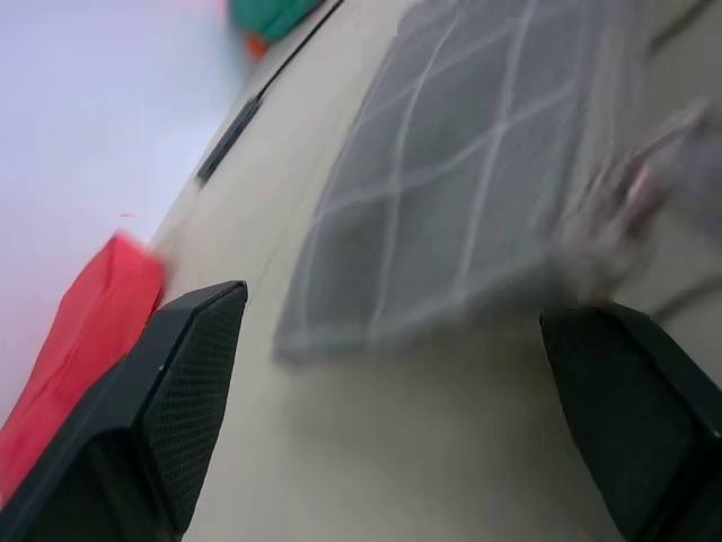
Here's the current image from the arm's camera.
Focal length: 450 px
Q1. Taking point (x=165, y=407) as the reference, how far behind it is point (x=237, y=60) in depth, in cm? Roughly is fine. Number only.
A1. 68

Q2. Measure how far point (x=326, y=19) and point (x=165, y=407) are from each other. In cm, please. Roughly is fine. Number only.
A2. 60

Q3. I'd like the distance from the camera to point (x=107, y=343). In cm, please. Roughly is fine. Number only.
A3. 35

Q4. Which one is more distant from the lens: point (x=472, y=145) or point (x=326, y=19)?
A4. point (x=326, y=19)

Q5. Work out whether point (x=270, y=60) or point (x=210, y=358) is the more distant one.
A5. point (x=270, y=60)

Q6. What is the true 3D distance from point (x=270, y=60) to point (x=472, y=145), in cm? Roughly is fine. Number only.
A6. 67

Q7. Point (x=237, y=60) to point (x=210, y=358), how far, in cm? Roughly is fine. Number only.
A7. 78

